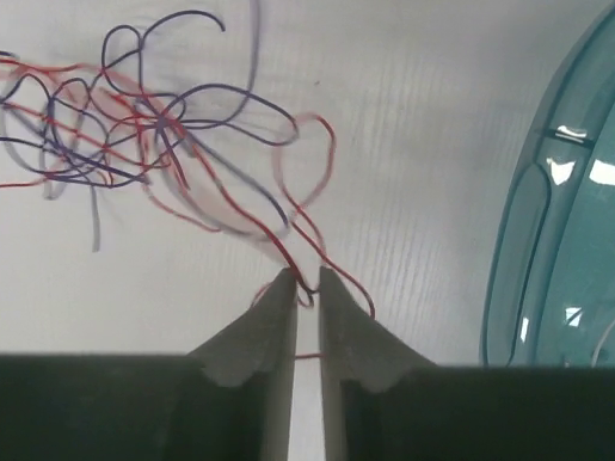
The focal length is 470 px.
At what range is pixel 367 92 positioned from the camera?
257 mm

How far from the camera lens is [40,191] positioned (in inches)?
13.19

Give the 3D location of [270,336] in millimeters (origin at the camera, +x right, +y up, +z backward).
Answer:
(-7, -21, -93)

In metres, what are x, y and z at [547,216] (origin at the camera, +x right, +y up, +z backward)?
(0.125, 0.008, -0.241)

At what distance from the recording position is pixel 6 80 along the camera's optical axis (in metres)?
0.32

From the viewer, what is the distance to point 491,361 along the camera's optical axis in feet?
0.90

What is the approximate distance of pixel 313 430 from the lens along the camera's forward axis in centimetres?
32.6

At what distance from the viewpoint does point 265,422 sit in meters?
0.07

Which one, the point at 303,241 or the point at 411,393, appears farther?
the point at 303,241

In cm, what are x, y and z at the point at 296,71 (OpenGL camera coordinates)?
(-0.6, 9.2, -26.4)

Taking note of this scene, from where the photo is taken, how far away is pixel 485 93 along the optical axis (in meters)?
0.24

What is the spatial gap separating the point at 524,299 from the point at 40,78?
1.104 ft

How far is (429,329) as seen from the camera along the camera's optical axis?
0.28 m

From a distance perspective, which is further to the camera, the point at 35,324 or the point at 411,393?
the point at 35,324

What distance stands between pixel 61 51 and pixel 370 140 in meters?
0.21

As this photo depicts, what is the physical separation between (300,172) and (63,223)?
0.606 feet

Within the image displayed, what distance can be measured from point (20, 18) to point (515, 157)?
1.053 ft

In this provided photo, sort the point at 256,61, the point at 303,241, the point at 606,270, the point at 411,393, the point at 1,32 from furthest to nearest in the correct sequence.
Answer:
the point at 1,32, the point at 303,241, the point at 256,61, the point at 606,270, the point at 411,393

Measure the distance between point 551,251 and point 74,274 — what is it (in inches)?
12.55

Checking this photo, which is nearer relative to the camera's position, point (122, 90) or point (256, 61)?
point (256, 61)

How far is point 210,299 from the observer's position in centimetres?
31.9

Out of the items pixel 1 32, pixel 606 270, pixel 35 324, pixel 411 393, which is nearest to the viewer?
pixel 411 393

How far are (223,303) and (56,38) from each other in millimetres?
205
